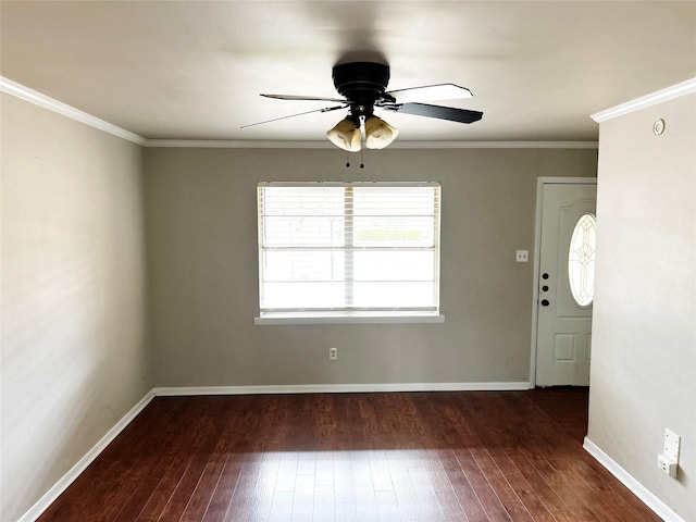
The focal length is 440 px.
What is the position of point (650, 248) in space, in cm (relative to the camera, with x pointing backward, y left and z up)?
(-250, -172, 7)

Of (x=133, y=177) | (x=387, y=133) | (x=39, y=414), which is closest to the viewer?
(x=387, y=133)

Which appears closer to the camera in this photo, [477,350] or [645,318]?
[645,318]

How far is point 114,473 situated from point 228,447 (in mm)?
723

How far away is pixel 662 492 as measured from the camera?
7.98 feet

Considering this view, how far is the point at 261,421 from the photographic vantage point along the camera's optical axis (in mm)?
3551

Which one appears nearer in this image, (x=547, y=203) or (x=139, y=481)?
(x=139, y=481)

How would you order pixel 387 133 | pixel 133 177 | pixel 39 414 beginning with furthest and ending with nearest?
pixel 133 177 → pixel 39 414 → pixel 387 133

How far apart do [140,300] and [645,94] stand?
3.93m

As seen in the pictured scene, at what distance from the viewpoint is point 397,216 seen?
160 inches

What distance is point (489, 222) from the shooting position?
13.3 ft

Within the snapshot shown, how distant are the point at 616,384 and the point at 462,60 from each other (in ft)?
7.40

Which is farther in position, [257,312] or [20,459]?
[257,312]

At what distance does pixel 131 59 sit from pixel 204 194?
211 cm

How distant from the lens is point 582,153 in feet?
13.2

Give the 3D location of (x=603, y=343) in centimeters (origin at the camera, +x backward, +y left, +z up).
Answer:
(-295, -171, -55)

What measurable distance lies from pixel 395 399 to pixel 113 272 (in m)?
2.58

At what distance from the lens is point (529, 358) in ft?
13.7

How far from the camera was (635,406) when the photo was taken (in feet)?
8.70

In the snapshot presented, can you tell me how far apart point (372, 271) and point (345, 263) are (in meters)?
0.26

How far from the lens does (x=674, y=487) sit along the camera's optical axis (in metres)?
2.36

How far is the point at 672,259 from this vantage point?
2.35 m

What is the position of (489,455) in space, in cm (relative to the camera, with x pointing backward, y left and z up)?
(-306, -99, -135)
